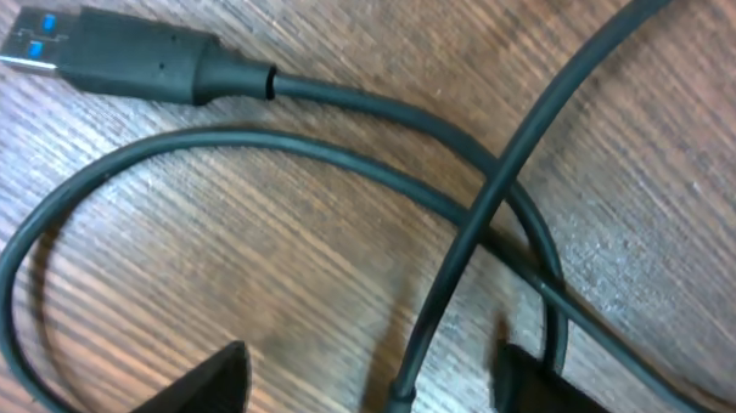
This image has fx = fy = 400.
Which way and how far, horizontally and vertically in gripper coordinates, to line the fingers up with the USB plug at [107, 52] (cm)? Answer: Move 5.1 cm to the left and 6.9 cm up.
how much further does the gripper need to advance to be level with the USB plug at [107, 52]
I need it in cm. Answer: 0.8 cm more.
